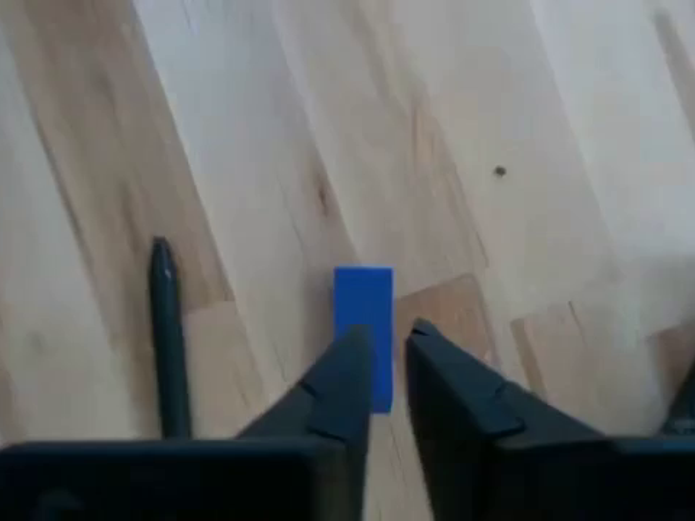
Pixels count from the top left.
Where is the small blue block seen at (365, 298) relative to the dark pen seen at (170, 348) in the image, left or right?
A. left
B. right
B
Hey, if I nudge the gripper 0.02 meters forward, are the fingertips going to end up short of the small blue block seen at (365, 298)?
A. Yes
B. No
A
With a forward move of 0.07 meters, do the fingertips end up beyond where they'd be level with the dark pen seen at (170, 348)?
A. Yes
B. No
A
